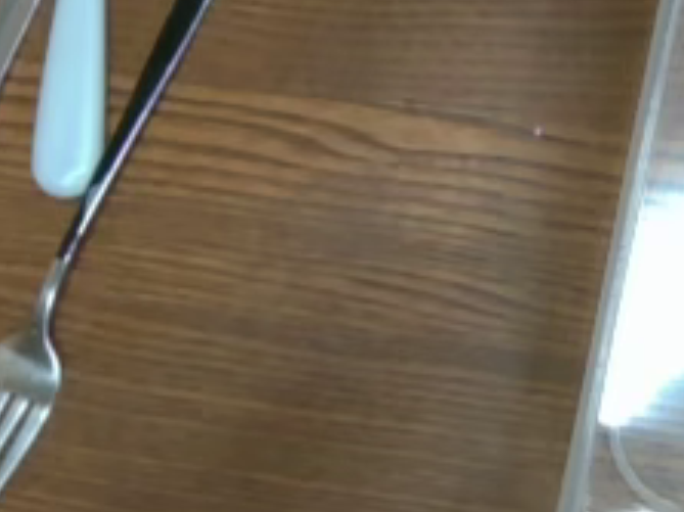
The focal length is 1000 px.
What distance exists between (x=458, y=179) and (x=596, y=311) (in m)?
0.060

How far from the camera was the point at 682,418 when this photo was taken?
11.63 inches

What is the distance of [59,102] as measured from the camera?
33.2 cm

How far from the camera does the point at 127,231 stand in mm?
328

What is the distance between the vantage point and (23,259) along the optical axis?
1.089ft

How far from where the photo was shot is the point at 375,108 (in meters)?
0.321

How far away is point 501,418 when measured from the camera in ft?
0.998

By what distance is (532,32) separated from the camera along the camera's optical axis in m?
0.316

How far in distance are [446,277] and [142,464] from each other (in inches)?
4.31

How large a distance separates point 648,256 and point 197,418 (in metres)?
0.149

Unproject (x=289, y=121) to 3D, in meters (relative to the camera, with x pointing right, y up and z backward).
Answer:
(-0.015, 0.043, -0.325)

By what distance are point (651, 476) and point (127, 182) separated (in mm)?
188

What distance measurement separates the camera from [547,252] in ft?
1.009

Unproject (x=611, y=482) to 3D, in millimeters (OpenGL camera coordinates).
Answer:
(83, -70, -297)

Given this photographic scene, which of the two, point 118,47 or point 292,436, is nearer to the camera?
point 292,436

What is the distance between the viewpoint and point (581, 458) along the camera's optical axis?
0.974 feet

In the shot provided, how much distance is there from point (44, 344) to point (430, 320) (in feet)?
0.395

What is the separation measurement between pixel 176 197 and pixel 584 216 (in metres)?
0.129

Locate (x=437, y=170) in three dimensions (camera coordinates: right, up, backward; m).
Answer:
(0.031, 0.027, -0.316)
